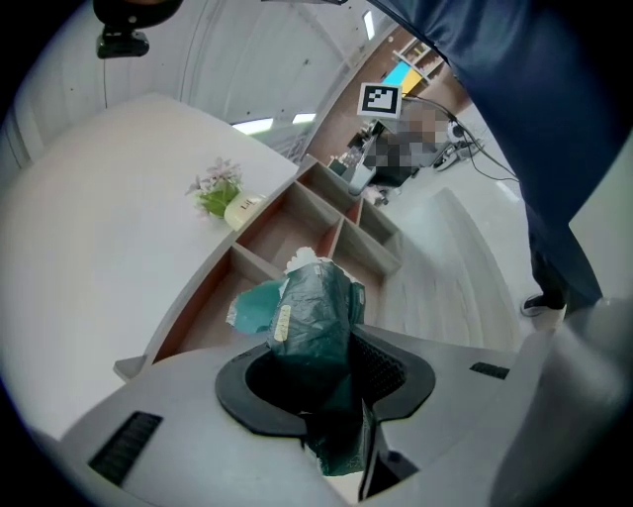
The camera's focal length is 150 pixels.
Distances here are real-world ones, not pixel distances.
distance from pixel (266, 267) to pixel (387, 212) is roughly 270 cm
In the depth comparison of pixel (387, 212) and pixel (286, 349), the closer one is pixel (286, 349).
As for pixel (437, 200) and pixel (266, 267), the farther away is pixel (437, 200).
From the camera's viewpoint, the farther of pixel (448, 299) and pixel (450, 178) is pixel (450, 178).
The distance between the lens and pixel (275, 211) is 51 cm.
